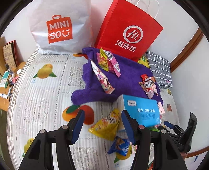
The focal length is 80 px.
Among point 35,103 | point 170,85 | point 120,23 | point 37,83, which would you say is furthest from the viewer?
point 170,85

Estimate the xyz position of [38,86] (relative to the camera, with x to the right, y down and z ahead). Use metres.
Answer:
(-0.192, -0.013, 0.180)

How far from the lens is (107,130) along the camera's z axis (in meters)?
0.16

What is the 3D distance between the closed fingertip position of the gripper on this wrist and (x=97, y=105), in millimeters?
93

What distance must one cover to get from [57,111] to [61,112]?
1.1 centimetres

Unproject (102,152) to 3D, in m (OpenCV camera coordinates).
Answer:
(-0.001, 0.154, 0.160)

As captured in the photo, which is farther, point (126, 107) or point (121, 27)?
point (121, 27)

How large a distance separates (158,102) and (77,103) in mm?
307

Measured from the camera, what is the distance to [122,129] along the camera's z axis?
166 mm

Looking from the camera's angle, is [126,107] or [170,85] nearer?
[126,107]

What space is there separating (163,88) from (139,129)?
1.732 ft

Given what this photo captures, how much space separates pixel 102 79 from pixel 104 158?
8.69 inches

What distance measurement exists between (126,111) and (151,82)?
249 mm

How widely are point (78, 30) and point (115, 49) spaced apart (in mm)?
179

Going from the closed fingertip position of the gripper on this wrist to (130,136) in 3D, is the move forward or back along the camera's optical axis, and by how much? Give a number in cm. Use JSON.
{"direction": "back", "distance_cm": 6.0}

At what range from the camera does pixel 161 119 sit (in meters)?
0.29

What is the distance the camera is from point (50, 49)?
0.23 meters

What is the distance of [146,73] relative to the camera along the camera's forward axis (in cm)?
37.7

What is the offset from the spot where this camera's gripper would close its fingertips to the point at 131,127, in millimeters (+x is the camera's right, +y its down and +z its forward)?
(30, 3, -56)

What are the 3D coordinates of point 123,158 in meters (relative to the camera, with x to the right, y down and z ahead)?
(0.058, 0.188, 0.161)

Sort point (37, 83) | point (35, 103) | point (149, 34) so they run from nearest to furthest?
1. point (35, 103)
2. point (37, 83)
3. point (149, 34)

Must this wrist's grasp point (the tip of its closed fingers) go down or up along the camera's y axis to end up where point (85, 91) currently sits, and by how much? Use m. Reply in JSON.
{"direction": "up", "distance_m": 0.033}

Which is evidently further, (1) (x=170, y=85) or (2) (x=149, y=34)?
(1) (x=170, y=85)

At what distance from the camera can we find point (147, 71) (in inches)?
14.84

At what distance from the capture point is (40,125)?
13.8 cm

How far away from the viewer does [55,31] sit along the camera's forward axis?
17.4cm

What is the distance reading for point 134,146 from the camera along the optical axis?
0.18 metres
